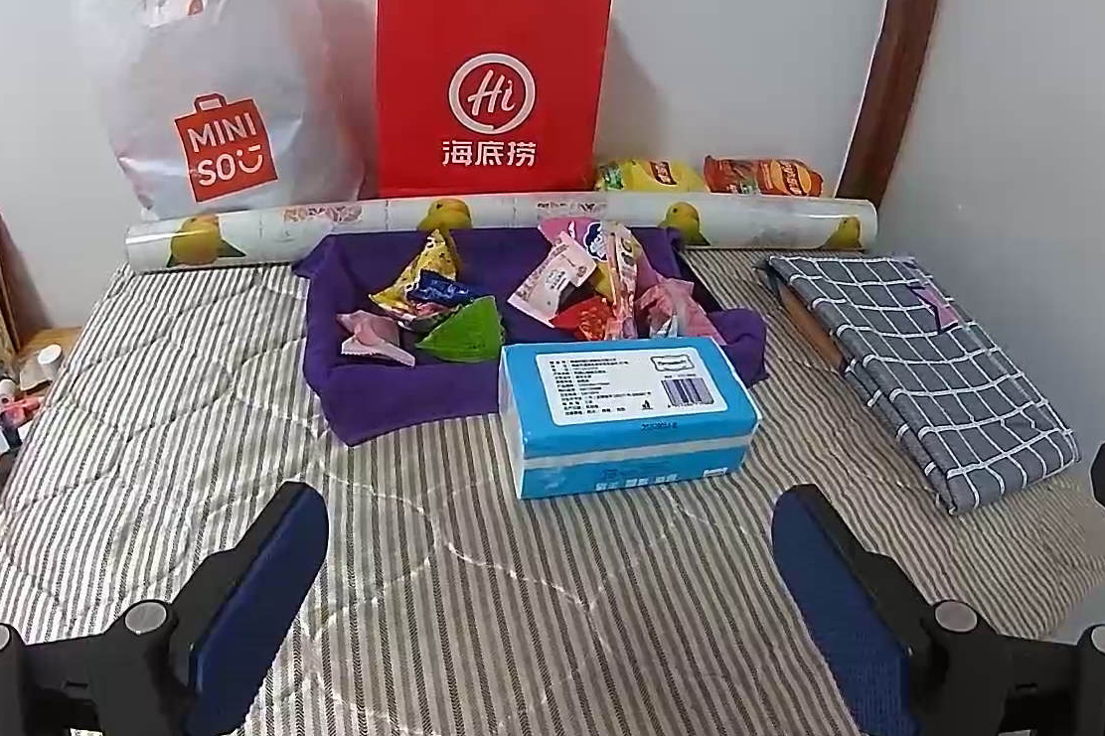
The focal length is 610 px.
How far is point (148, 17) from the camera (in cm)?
39.9
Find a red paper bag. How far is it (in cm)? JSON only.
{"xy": [492, 81], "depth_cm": 56.5}
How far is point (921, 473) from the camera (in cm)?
41.5
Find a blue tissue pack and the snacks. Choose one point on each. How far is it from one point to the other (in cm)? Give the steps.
Blue tissue pack: pixel (628, 419), depth ≈ 36.1 cm
Snacks: pixel (522, 295), depth ≈ 54.4 cm
Difference in the image plane ≈ 10.9 cm
Depth difference = 54.4 - 36.1 = 18.3 cm
Distance = sqrt(difference in the image plane^2 + depth difference^2) = sqrt(10.9^2 + 18.3^2) = 21.3 cm
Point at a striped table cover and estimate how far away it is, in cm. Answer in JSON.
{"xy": [462, 628], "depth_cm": 29.6}
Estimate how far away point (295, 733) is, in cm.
23.0
